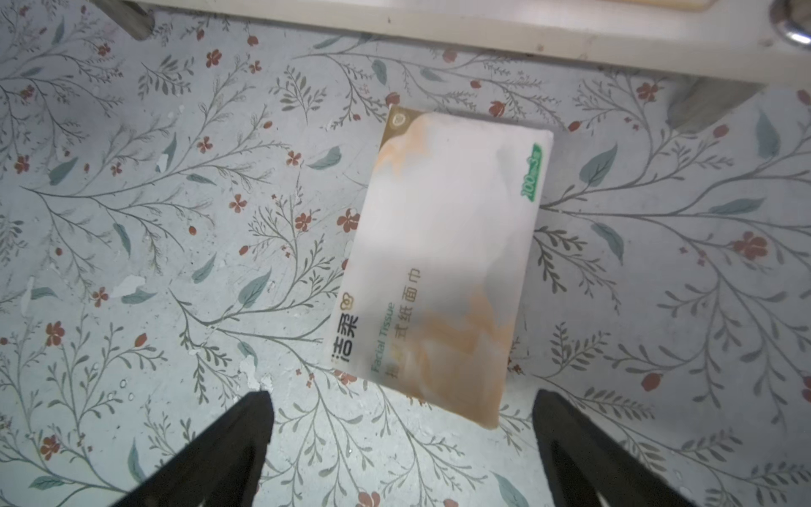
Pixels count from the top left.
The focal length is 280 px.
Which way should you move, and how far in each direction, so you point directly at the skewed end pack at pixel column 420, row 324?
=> Right by 0.8 centimeters, up by 0.1 centimeters
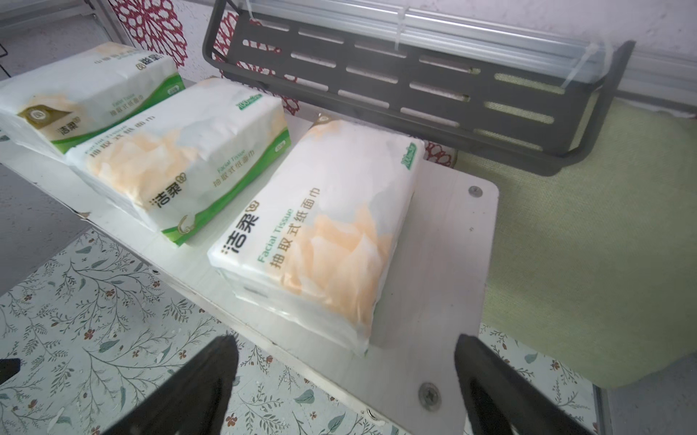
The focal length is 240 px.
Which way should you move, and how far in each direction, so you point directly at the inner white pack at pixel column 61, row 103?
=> Left by 24.1 centimeters, up by 7.4 centimeters
